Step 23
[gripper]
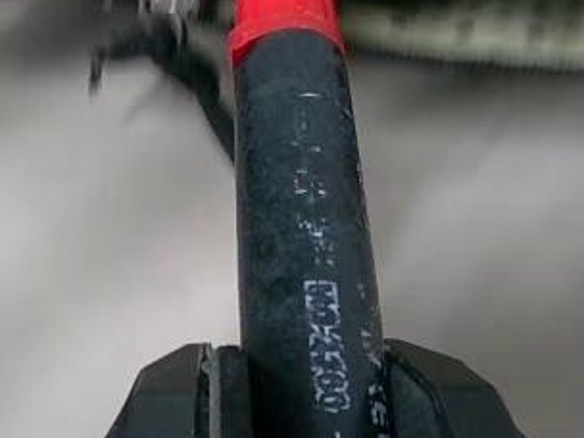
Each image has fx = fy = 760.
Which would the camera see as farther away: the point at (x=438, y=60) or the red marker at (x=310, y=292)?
point at (x=438, y=60)
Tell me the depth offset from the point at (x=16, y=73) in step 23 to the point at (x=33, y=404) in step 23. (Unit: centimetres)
-6.3
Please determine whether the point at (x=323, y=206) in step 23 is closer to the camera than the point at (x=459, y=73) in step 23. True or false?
true
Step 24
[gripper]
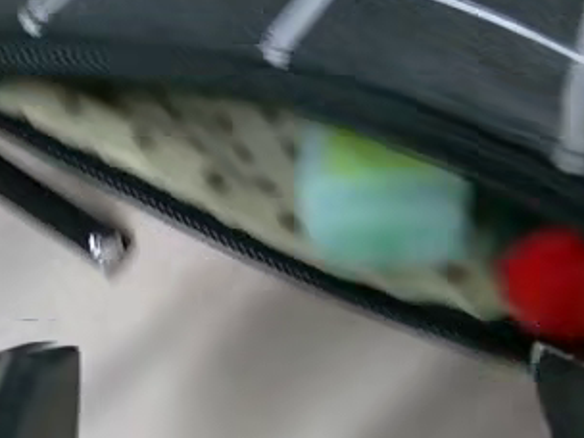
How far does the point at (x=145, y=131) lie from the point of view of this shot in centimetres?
12.0
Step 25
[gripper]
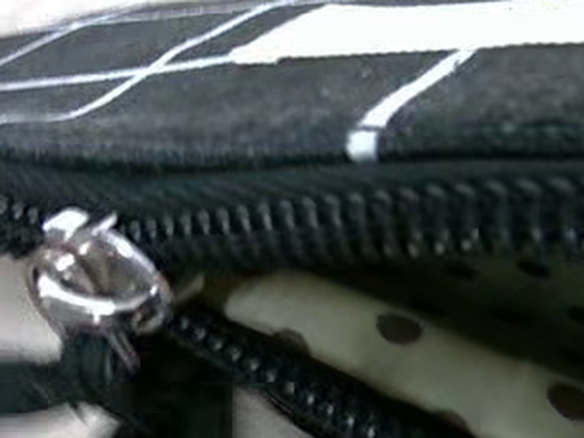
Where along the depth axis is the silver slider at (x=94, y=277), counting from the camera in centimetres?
6.7
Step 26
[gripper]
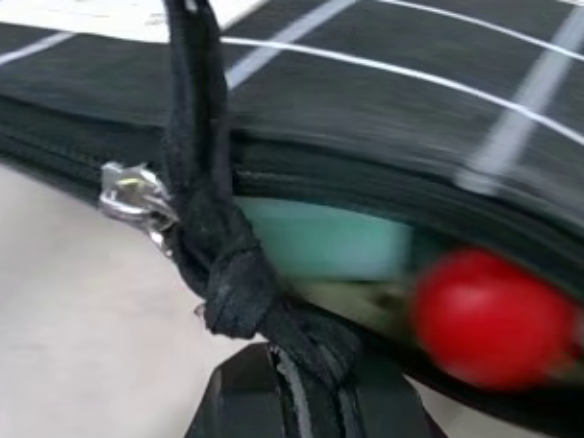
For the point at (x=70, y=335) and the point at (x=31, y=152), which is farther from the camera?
point at (x=70, y=335)
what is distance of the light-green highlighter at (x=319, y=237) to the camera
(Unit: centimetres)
8.7
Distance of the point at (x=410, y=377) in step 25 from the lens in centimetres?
6.7
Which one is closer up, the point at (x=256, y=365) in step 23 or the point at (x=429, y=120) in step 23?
point at (x=256, y=365) in step 23
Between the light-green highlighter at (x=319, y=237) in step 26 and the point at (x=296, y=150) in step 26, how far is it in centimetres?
1.0
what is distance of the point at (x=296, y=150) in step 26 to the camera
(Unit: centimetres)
8.5
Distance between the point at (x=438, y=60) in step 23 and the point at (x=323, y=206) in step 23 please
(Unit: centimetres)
9.5
